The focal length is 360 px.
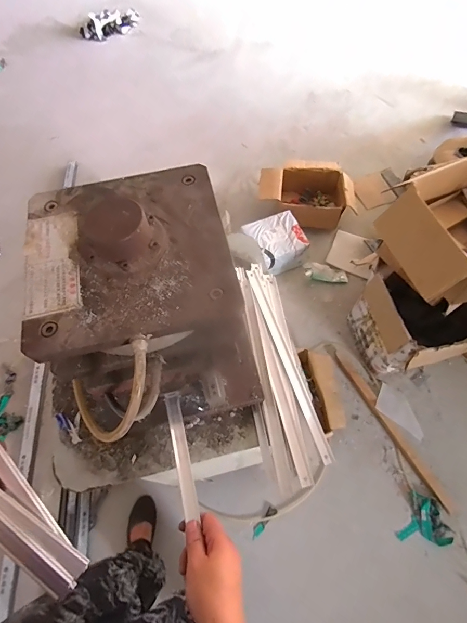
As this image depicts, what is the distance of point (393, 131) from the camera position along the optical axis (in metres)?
2.171

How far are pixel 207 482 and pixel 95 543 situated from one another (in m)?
0.419

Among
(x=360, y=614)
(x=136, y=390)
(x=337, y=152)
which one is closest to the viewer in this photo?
(x=136, y=390)

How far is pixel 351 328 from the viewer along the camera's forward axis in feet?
5.216

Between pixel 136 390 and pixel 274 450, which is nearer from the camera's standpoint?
pixel 136 390

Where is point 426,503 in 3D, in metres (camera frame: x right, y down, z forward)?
(0.682, 0.678, 1.271)

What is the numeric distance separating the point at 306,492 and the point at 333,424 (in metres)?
0.277

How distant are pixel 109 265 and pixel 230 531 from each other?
1218 millimetres

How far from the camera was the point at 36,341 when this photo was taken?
0.356 metres

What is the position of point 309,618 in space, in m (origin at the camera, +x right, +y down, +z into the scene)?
(0.247, 0.995, 1.166)

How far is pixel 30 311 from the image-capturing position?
1.212 feet

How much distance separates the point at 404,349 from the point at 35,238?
1.164m

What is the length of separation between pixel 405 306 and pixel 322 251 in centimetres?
48.4

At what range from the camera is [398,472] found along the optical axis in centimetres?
133.7

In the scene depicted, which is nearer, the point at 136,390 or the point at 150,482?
the point at 136,390

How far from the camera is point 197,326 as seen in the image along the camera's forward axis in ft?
1.179

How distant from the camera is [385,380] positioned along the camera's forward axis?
148.5 centimetres

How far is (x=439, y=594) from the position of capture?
3.767 ft

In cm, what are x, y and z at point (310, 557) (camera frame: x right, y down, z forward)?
(26.4, 84.9, 124.2)

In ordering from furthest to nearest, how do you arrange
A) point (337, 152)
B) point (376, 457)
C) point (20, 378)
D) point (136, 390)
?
point (337, 152) → point (20, 378) → point (376, 457) → point (136, 390)

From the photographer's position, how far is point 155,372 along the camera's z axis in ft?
1.321

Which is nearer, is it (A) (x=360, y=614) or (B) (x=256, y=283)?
(B) (x=256, y=283)

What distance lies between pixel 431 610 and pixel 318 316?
1083mm
